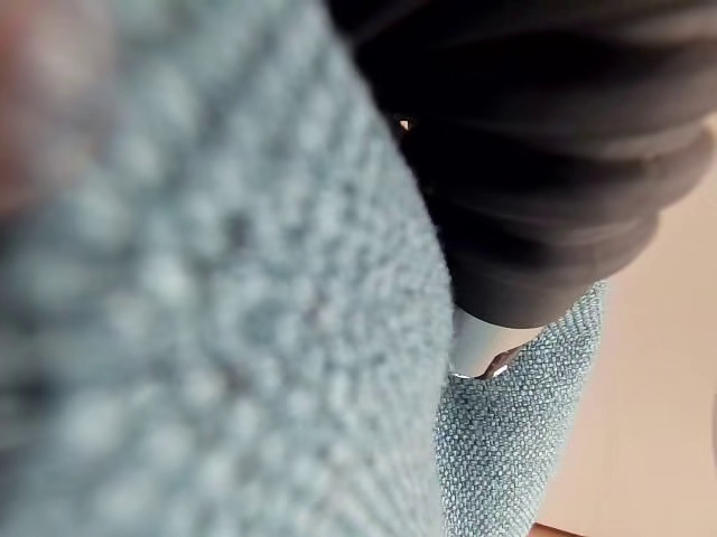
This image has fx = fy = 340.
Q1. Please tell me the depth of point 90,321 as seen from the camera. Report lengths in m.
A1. Somewhere near 0.032 metres.

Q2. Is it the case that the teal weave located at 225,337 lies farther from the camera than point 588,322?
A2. Nope.

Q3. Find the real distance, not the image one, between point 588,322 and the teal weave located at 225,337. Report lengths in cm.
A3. About 11.0 centimetres.

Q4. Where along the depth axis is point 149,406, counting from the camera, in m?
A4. Around 0.033 metres.

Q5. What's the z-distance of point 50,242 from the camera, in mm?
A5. It's 31 millimetres away.

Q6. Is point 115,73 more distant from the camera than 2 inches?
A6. Nope.

